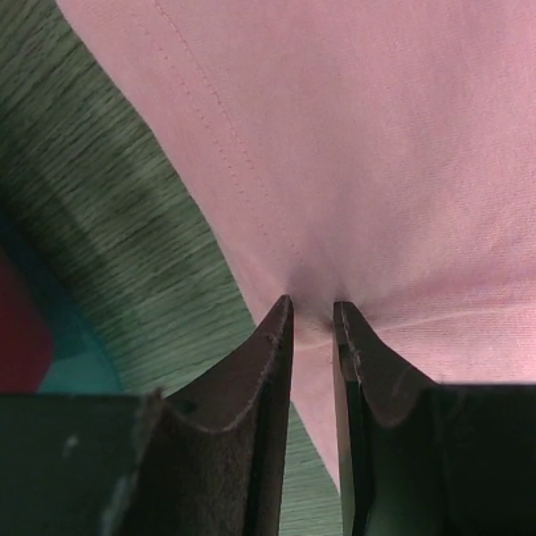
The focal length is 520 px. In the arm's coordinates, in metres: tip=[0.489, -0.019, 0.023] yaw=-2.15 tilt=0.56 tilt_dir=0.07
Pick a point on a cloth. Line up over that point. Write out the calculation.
Cloth: at (473, 134)
Going straight down, the gripper lands at: (326, 296)
Error right in the image ≈ 0.038 m
Error up in the image ≈ 0.052 m
Image right, in the arm's axes = (cos(yaw), sin(yaw)) = (cos(-2.15), sin(-2.15)) = (-0.547, -0.837)
Image up, in the arm's axes = (-sin(yaw), cos(yaw)) = (0.837, -0.547)
Move = error right · image right + error up · image up = 0.038 · (-0.547, -0.837) + 0.052 · (0.837, -0.547) = (0.023, -0.060) m
Target = tip + move = (0.489, -0.019) + (0.023, -0.060) = (0.512, -0.079) m
Distance to move = √(0.023² + (-0.060)²) = 0.064 m
Lined up already (within 0.02 m)? 0.064 ≥ 0.02, so no
